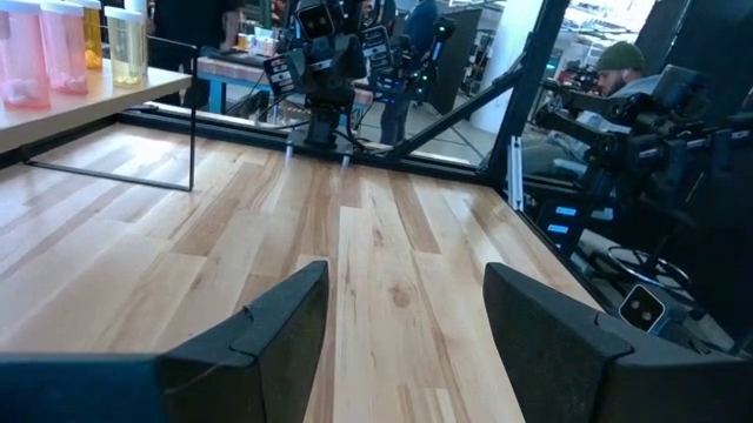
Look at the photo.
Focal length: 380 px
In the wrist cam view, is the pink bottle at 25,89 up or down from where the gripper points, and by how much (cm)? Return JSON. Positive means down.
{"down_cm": -4.9}
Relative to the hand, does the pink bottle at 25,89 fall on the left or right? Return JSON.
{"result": "left"}
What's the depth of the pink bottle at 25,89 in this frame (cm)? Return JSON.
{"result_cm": 23.2}
